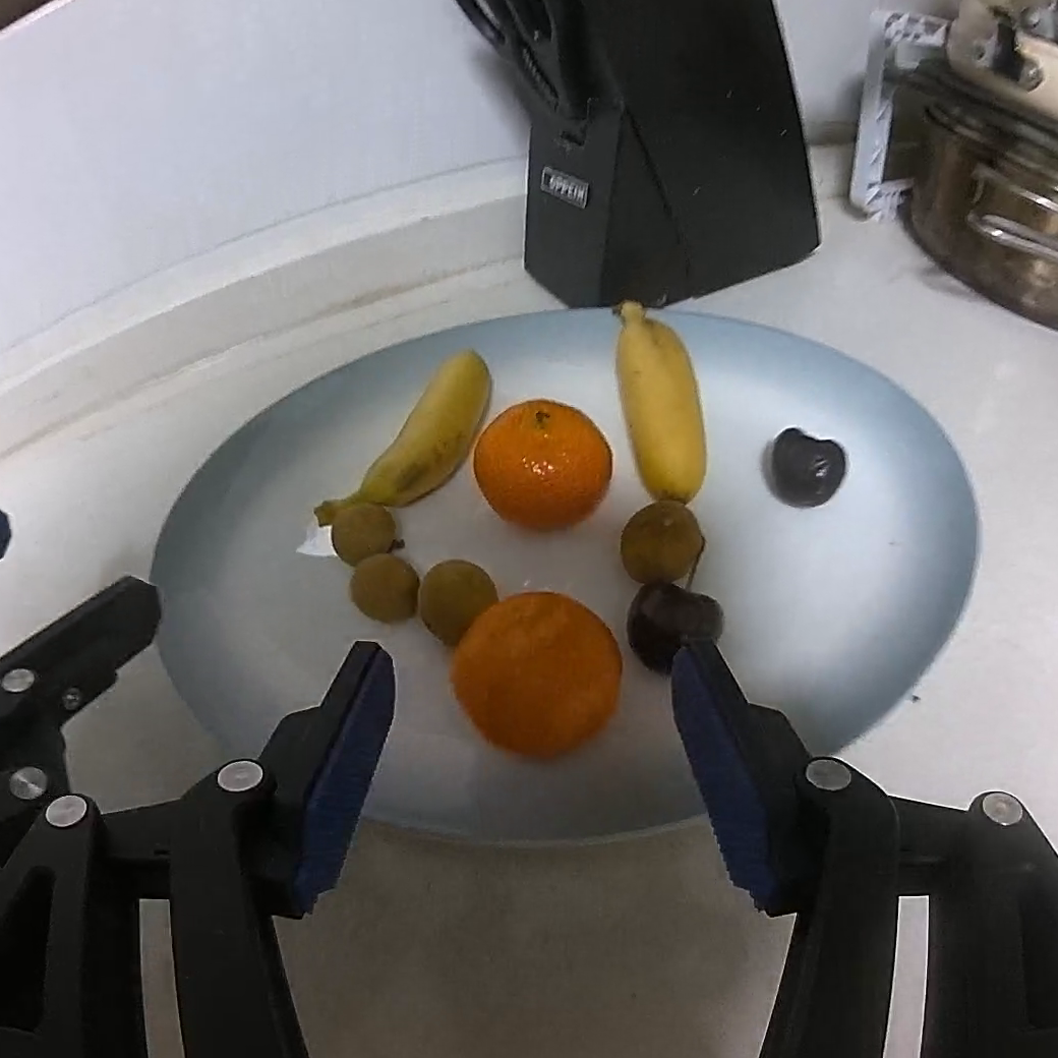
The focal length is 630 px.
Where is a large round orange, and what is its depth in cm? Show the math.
Position in the image: (535, 667)
Edge pixels: (472, 723), (604, 624)
Size in pixels = sqrt((604 - 472)^2 + (723 - 624)^2) = 165 px
True size ≈ 4.4 cm
Distance = focal length * true size / size in pixels = 630 * 4.4 / 165 = 16.8 cm
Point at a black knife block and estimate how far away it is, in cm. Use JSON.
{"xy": [677, 189], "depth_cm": 27.6}
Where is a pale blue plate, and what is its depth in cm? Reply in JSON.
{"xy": [840, 598], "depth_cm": 19.3}
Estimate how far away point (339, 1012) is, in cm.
12.2
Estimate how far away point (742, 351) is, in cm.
26.7
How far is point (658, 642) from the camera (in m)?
0.176
